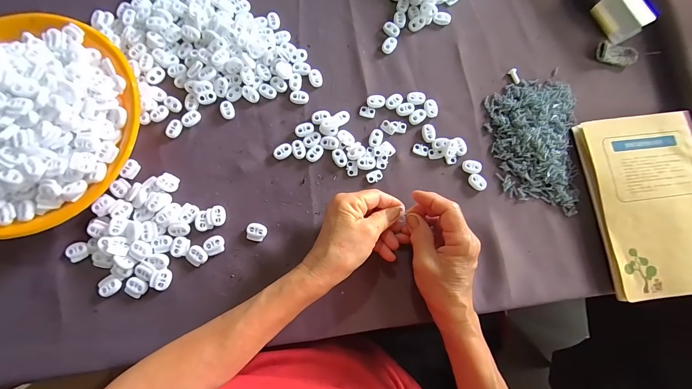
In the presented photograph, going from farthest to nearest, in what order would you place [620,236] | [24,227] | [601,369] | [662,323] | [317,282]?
1. [601,369]
2. [662,323]
3. [620,236]
4. [24,227]
5. [317,282]

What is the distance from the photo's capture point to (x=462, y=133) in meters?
0.36

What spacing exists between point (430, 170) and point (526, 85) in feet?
0.56

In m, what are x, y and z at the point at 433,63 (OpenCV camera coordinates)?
(0.113, -0.169, 0.381)

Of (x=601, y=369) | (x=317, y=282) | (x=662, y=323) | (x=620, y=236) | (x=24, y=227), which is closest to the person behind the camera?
(x=317, y=282)

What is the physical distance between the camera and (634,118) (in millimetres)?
360

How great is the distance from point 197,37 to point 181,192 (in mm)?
191

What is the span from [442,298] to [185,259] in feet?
0.90

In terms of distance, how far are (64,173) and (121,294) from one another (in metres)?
0.14

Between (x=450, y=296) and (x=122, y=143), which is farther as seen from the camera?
(x=122, y=143)

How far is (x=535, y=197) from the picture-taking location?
35.4 centimetres

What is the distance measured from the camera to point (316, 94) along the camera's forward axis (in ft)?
1.20

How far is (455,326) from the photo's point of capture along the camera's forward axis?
0.906ft

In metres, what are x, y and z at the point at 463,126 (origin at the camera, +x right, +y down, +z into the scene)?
(0.145, -0.085, 0.366)

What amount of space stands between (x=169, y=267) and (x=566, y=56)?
1.823 ft

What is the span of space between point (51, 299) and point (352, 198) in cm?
34.4

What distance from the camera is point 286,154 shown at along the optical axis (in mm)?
349

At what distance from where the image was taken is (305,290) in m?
0.26

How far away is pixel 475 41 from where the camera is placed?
0.39 meters

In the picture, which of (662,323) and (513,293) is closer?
(513,293)

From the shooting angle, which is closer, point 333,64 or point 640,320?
point 333,64

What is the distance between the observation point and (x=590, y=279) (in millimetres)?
342

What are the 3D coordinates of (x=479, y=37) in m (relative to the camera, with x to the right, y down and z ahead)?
(0.175, -0.205, 0.388)
